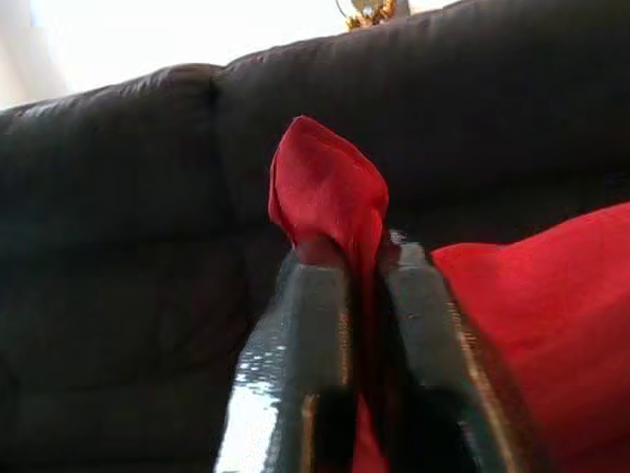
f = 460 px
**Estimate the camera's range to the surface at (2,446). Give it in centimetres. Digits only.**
77.4

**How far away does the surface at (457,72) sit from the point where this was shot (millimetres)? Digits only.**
455

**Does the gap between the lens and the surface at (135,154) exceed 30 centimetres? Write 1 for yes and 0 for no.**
1

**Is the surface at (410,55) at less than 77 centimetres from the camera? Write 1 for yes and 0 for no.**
1

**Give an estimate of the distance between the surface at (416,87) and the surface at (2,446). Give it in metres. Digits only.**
0.859

